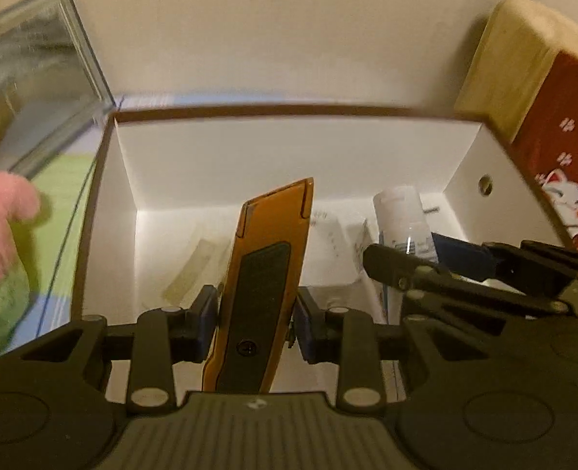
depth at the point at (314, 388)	251 mm
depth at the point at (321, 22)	381 mm
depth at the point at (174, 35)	366 mm
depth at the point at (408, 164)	334 mm
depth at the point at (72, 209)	306 mm
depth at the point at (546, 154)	291 mm
